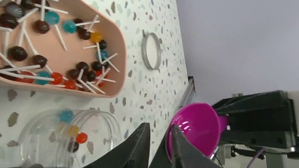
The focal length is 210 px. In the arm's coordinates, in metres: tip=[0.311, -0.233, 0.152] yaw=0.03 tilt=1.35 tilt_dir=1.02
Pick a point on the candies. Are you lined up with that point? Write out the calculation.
Candies: pixel (42, 27)
Spot straight below the gripper: (24, 122)
Gap right in the picture: about -0.002 m
Gap up in the picture: about 0.095 m
Picture right, in the arm's axes = (cos(yaw), sin(yaw)) = (cos(0.03), sin(0.03)) = (1.000, 0.030)
Picture up, in the arm's axes = (-sin(yaw), cos(yaw)) = (-0.030, 1.000)
Move = gap right * picture right + gap up * picture up = -0.002 * (1.000, 0.030) + 0.095 * (-0.030, 1.000) = (-0.005, 0.095) m
Target = tip + move = (0.311, -0.233) + (-0.005, 0.095) = (0.306, -0.138) m
Distance to move = sqrt((-0.005)^2 + 0.095^2) = 0.095 m
Lined up (within 0.02 m)? 0.095 >= 0.02, so no
